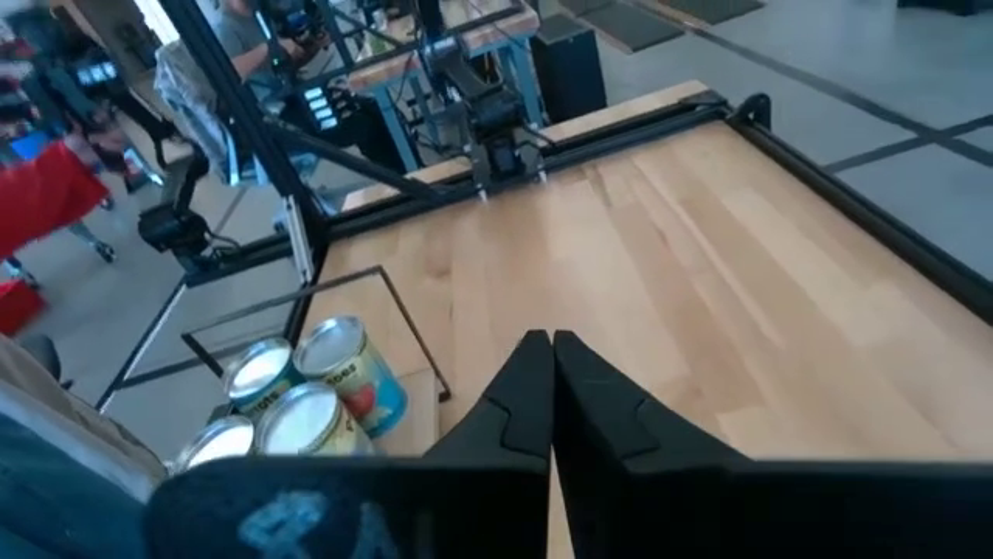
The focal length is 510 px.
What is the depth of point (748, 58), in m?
3.101
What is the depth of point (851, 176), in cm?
197.7
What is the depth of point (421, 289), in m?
0.718
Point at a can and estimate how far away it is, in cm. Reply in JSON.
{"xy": [335, 357], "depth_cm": 42.6}
